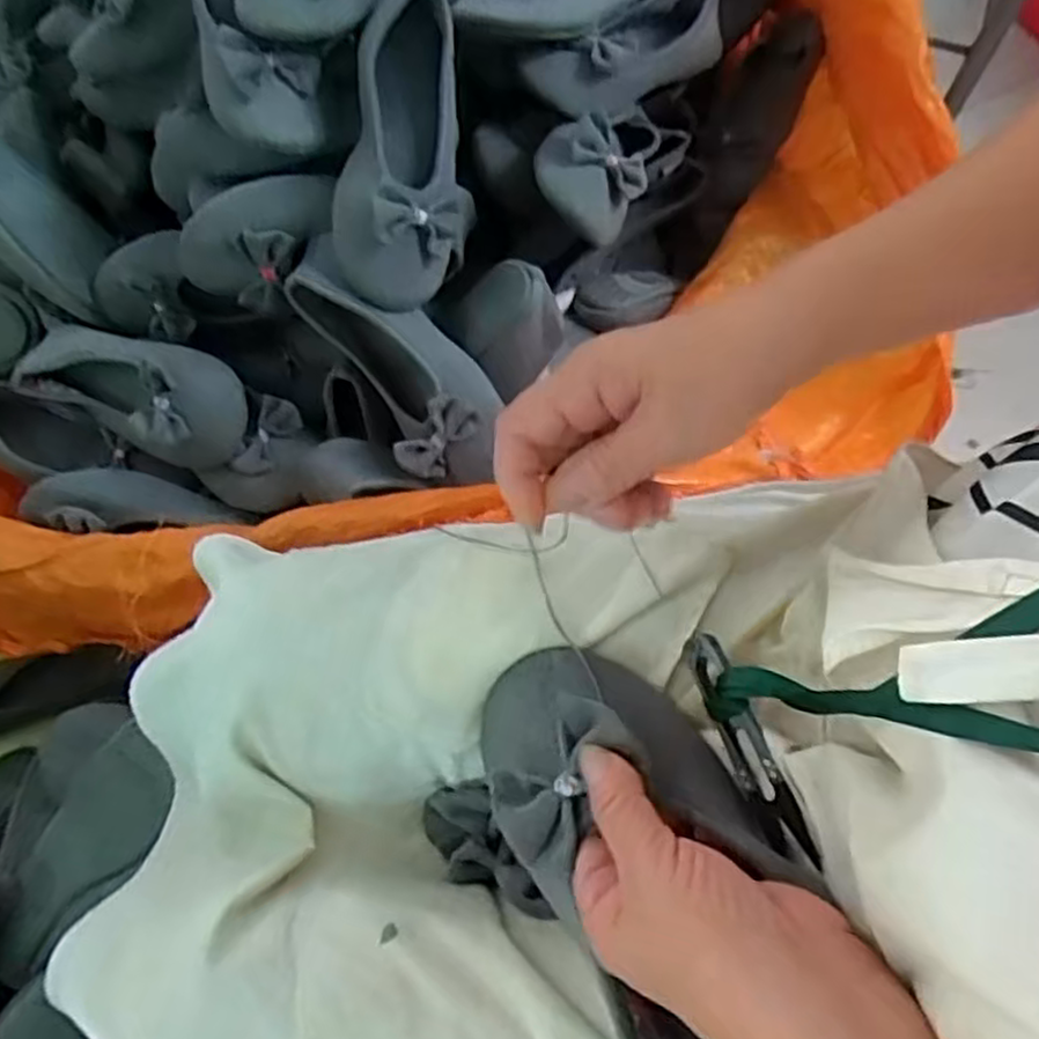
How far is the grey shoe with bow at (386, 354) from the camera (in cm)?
67.0
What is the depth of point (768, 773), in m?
0.349
